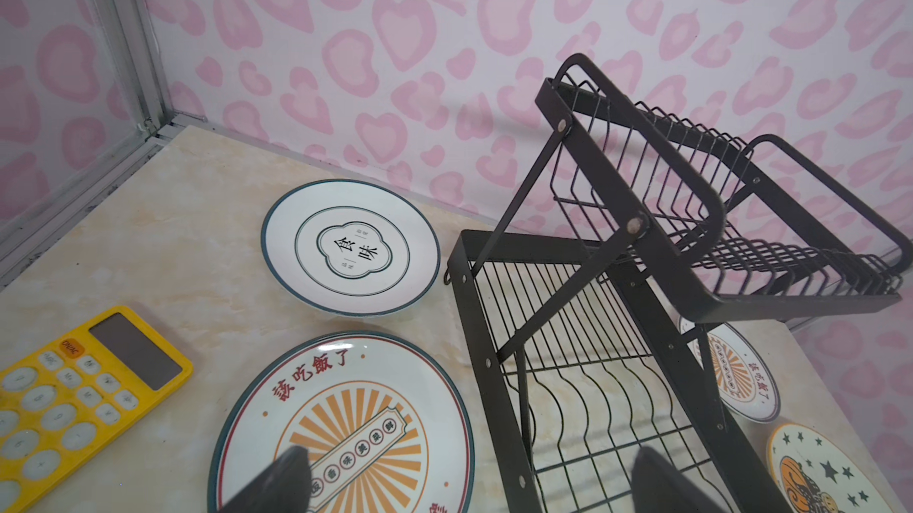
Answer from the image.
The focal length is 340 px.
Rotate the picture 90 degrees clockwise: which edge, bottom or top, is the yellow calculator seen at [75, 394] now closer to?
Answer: Top.
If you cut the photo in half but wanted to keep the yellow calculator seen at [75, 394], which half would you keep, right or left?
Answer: Left.
